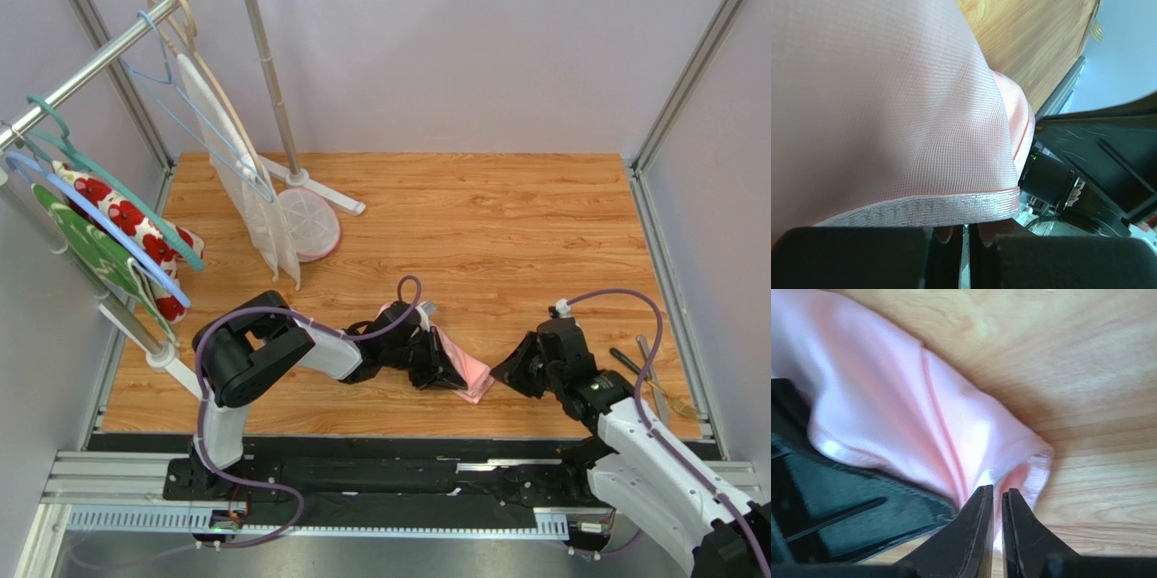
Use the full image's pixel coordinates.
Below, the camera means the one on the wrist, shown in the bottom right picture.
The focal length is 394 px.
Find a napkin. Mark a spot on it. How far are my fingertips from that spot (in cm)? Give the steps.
Where the fingertips would meet: pixel (995, 495), depth ≈ 14.9 cm
Napkin: pixel (887, 405), depth ≈ 19.1 cm
Forward = object depth - fingertip depth = 19.1 - 14.9 = 4.2 cm
Right of the fingertips ≈ -5.3 cm
Down from the fingertips ≈ -3.9 cm
Distance = √(forward² + right² + down²) = √(4.2² + (-5.3)² + (-3.9)²) = 7.8 cm
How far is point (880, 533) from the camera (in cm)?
19.5
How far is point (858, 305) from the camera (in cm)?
20.7
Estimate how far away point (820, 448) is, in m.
0.186
